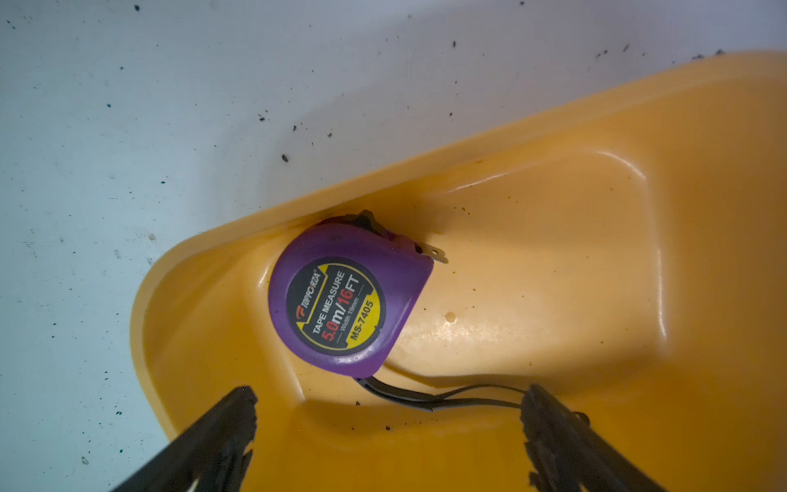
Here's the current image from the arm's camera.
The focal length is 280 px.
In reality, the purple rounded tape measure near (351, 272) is 62 millimeters wide.
